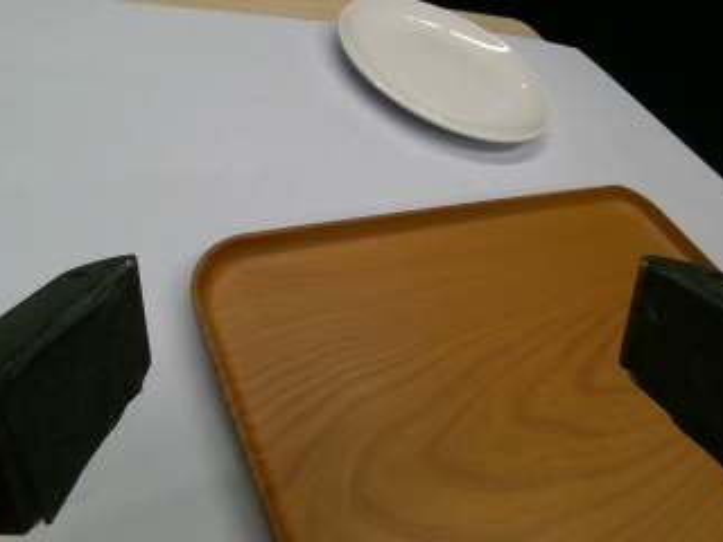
- does the spot at (443,281) sit further than 69 centimeters away from the lens
- Nope
- does the spot at (193,197) sit further than 10 centimeters away from the lens
- Yep
- does the spot at (443,62) sit further than 20 centimeters away from the lens
- Yep
- does the spot at (613,403) sit further than 50 centimeters away from the lens
- Nope
- does the spot at (136,403) sit further than 13 centimeters away from the lens
- Yep
- does the spot at (579,500) sit further than 10 centimeters away from the lens
- Yep
- what depth is the spot at (14,175) at
Reply in plain English.
- The camera is 22.6 centimeters from the spot at (14,175).
